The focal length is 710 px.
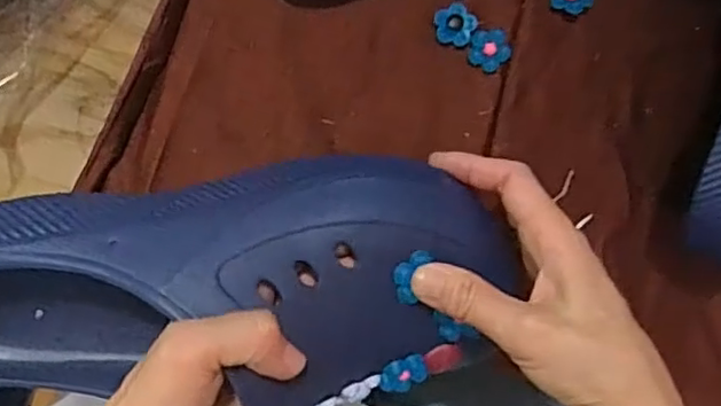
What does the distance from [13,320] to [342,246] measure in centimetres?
17.0

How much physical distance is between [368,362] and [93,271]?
0.433 ft

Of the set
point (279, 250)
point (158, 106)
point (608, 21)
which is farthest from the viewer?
point (608, 21)

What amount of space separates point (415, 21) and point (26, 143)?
24.1 centimetres

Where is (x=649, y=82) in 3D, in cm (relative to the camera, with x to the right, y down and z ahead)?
(18.1, -7.6, 45.3)

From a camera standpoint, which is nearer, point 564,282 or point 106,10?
point 564,282

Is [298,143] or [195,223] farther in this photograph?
[298,143]

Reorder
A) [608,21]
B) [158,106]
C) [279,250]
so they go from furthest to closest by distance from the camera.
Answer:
[608,21]
[158,106]
[279,250]

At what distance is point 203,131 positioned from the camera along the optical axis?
41.2 centimetres

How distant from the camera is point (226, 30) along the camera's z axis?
1.381ft

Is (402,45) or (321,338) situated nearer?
(321,338)

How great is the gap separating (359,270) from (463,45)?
181mm

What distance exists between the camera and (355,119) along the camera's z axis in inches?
16.71

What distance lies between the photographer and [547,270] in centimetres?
31.9

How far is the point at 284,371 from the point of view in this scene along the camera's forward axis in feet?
0.909

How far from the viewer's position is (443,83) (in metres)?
0.435

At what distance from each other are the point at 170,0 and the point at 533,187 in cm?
23.4

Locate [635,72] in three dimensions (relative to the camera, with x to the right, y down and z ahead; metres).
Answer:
(0.173, -0.082, 0.453)

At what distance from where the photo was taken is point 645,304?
436 millimetres

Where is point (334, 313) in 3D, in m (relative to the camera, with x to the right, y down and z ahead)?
(-0.012, 0.050, 0.321)

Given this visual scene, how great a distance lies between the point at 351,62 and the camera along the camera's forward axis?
43.1cm

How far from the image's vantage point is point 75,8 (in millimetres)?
408
